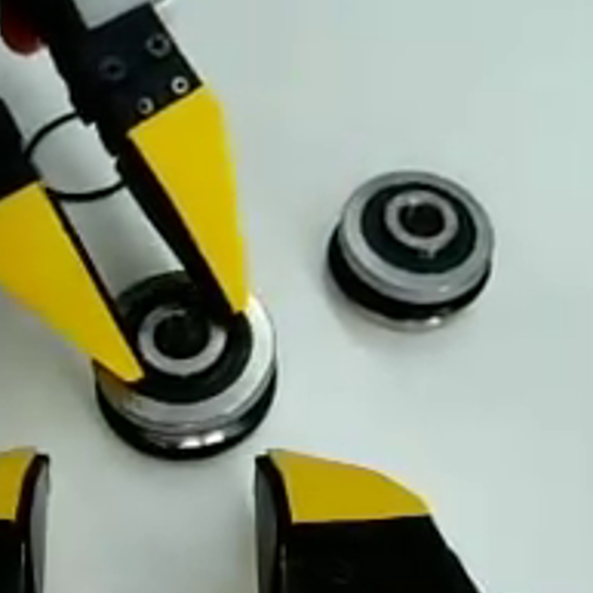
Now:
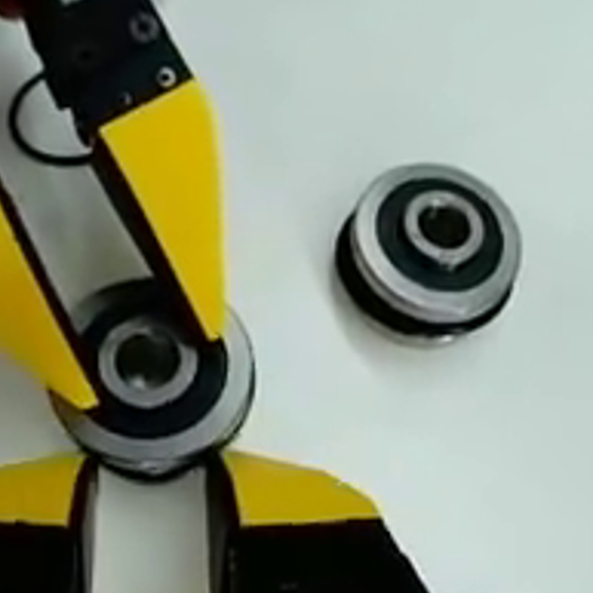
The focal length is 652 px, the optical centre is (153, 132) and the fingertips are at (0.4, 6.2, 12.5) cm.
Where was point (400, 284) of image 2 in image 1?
[386, 271]
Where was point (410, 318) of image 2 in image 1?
[397, 300]
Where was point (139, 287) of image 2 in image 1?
[168, 278]
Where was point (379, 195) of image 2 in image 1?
[362, 198]
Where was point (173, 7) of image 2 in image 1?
[179, 28]
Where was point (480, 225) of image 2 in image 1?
[454, 218]
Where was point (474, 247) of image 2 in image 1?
[450, 236]
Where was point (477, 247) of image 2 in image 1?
[453, 236]
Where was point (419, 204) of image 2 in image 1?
[398, 203]
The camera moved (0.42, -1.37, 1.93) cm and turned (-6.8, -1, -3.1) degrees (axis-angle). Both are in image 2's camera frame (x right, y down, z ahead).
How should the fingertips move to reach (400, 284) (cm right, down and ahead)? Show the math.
Match in image 1: (386, 271)
Lens distortion: large, but it mostly cancels out here
Without the rotation = (386, 271) rotated by (6.8, 1, 3.1) degrees = (389, 205)
Shift in y = 205 - 284 = -79 px
Pixels from centre = 205 - 132 = 73 px
Depth = (focal length * move down - pixels from centre * move ahead) / shift = (652 * (-1.37) - 73 * 1.93) / (-79) = (-893.24 - 140.89) / (-79) = -1034.13 / (-79) = 13.1 cm
Right of the camera ~ 5.3 cm
Down from the camera ~ 3.2 cm
From the fingertips = (right, down, depth) - fingertips = (5.3, 3.2, 13.1) - (0.4, 6.2, 12.5) = (4.9, -3.0, 0.6) cm
Is that point where the fingertips would close? no
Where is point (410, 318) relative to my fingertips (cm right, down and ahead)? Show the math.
Match in image 1: (397, 300)
Lens distortion: large, but it mostly cancels out here
Without the rotation = (397, 300) rotated by (6.8, 1, 3.1) degrees = (397, 233)
Shift in y = 233 - 318 = -85 px
Pixels from centre = 233 - 132 = 101 px
Depth = (focal length * move down - pixels from centre * move ahead) / shift = (652 * (-1.37) - 101 * 1.93) / (-85) = (-893.24 - 194.93) / (-85) = -1088.17 / (-85) = 12.8 cm
Right of the camera ~ 5.5 cm
Down from the camera ~ 4.0 cm
From the fingertips = (right, down, depth) - fingertips = (5.5, 4.0, 12.8) - (0.4, 6.2, 12.5) = (5.1, -2.2, 0.3) cm
Is that point where the fingertips would close? no
